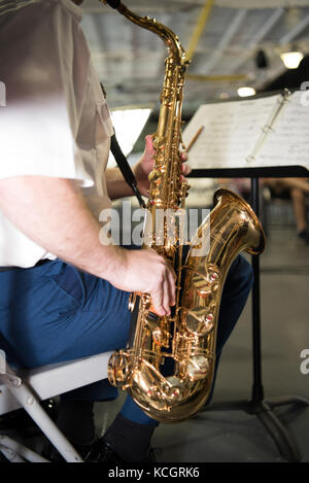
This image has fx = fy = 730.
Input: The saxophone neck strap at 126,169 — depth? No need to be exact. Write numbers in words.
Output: one hundred forty-one centimetres
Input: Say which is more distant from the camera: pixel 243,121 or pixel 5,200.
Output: pixel 243,121
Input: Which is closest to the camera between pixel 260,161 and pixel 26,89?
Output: pixel 26,89
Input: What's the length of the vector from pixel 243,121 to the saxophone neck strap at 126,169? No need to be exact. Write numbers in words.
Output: thirty-five centimetres
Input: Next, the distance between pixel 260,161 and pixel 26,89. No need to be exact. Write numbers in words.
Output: sixty-six centimetres
